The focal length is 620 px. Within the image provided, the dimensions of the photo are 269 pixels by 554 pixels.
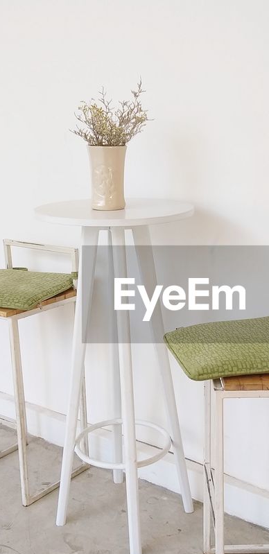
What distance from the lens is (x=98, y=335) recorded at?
2371 millimetres

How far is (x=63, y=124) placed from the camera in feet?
7.51

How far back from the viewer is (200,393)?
212cm

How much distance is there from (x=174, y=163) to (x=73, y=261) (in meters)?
0.53

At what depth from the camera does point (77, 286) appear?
1.85 m

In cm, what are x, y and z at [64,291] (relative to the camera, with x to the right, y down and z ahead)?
(-24, 5, 215)

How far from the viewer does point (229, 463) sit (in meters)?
2.09

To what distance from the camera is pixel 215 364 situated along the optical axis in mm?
1431

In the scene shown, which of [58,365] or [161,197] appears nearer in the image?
[161,197]

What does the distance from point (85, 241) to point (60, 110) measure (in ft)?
2.32

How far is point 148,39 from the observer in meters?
2.00

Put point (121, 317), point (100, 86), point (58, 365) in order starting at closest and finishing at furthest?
point (121, 317), point (100, 86), point (58, 365)

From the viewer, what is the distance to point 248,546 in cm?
185

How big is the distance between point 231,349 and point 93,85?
1.14 metres

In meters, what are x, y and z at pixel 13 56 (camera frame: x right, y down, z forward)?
(-0.46, -0.83, 2.39)

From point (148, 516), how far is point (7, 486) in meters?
0.55

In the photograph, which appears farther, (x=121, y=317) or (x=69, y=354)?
(x=69, y=354)

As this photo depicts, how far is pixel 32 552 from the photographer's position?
6.22 feet

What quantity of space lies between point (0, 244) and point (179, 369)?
0.97m

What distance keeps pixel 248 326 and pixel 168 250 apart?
1.64 ft

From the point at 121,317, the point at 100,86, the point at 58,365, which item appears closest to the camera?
the point at 121,317

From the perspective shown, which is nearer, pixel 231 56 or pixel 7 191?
pixel 231 56

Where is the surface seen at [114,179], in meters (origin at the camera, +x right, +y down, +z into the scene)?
(-0.06, -0.28, 1.77)
